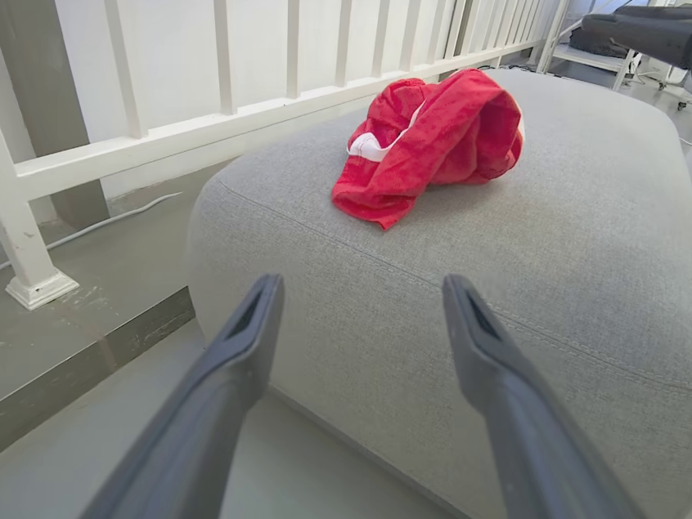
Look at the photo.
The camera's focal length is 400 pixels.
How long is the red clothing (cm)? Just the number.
16.9
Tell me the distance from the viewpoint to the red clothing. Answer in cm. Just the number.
32.3
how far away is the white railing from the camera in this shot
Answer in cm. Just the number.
209.1
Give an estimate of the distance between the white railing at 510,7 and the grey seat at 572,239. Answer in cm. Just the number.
230.7
